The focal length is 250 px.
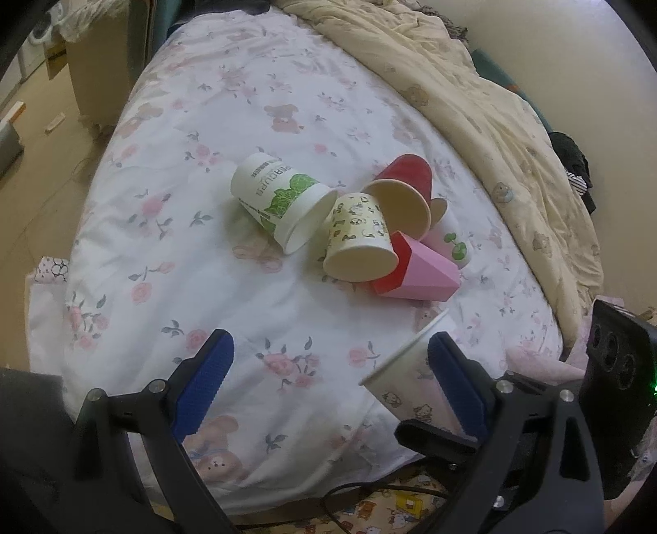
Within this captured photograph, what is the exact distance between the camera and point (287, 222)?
0.192m

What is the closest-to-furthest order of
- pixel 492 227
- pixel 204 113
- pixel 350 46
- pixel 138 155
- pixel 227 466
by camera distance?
pixel 227 466, pixel 138 155, pixel 204 113, pixel 492 227, pixel 350 46

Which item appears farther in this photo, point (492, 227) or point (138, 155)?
point (492, 227)

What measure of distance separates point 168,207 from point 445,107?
54.9 cm

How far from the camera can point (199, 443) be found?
135 mm

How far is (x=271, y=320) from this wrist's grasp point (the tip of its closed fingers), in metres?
0.093

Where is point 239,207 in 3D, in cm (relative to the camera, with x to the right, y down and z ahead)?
(-8.8, -5.5, 23.2)

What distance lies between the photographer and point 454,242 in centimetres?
27.9

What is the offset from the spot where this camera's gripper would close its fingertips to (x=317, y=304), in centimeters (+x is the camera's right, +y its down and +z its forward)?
(-1.1, 0.3, 10.7)

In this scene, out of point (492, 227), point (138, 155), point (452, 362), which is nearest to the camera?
point (452, 362)

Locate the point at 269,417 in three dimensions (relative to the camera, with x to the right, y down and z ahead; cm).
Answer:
(-4.8, 12.3, 17.1)

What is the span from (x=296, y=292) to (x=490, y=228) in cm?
39.7

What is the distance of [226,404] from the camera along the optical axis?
162 mm

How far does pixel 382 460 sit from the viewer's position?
200 mm

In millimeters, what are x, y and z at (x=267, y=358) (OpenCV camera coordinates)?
(-51, 77, 193)

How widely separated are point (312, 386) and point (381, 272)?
12.6 cm

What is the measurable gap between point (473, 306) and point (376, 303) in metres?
0.172

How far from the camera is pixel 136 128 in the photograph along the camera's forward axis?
190mm

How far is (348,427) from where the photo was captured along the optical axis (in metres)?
0.189

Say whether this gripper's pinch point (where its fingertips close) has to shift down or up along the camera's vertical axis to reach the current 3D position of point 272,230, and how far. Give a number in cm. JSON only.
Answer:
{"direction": "up", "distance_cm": 6.2}

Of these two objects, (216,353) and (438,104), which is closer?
(216,353)

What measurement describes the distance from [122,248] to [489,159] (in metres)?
0.613

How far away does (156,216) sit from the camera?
0.189m

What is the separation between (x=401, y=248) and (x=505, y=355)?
0.256m

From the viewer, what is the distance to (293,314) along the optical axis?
0.221 m

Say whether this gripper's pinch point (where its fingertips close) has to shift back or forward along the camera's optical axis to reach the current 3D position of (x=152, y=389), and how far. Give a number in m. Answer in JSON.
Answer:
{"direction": "back", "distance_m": 0.068}
